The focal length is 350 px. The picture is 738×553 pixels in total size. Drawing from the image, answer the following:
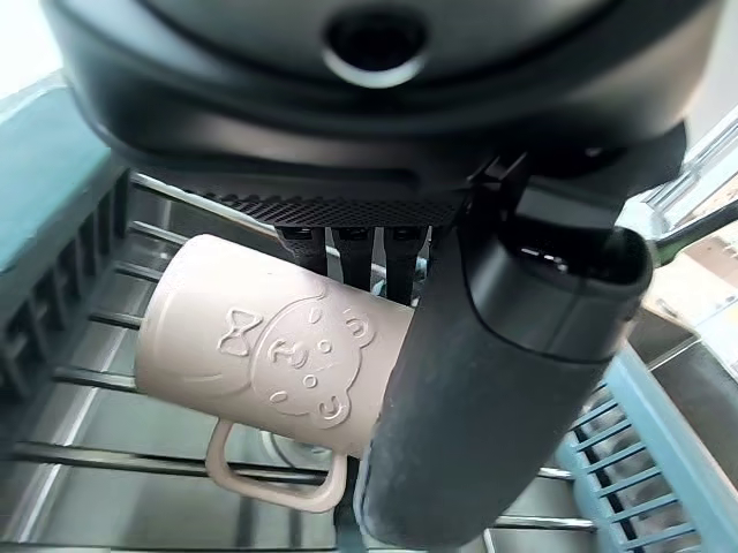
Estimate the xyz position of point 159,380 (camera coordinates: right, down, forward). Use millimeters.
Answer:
(-69, 27, 106)

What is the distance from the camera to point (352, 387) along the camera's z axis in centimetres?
11.1

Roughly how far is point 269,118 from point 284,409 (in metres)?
0.089

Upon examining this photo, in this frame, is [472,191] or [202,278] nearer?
[472,191]

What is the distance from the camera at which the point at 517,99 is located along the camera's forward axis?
0.046 metres

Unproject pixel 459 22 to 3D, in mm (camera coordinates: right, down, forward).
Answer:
(8, -31, 40)

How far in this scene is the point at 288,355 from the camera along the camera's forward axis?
0.109m

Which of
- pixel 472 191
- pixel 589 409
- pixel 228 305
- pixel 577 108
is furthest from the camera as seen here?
pixel 589 409

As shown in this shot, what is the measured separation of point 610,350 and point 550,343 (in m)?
0.013

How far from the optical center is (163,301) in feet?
0.347

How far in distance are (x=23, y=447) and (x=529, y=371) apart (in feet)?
0.591

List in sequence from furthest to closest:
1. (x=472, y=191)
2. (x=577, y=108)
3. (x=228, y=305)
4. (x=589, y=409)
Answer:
1. (x=589, y=409)
2. (x=228, y=305)
3. (x=472, y=191)
4. (x=577, y=108)

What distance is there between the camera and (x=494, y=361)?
0.065m

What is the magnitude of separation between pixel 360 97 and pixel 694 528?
0.284 m

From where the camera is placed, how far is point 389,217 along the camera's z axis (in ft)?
0.264

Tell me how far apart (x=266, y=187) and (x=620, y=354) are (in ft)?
0.980

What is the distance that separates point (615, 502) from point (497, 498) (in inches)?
8.82

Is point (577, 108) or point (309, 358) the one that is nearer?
point (577, 108)

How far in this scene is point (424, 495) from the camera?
85 millimetres

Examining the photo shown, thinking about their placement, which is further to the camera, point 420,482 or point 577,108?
point 420,482

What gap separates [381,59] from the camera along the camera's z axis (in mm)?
44

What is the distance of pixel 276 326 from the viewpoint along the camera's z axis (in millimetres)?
108

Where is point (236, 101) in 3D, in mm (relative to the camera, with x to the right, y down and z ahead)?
(-20, -25, 46)
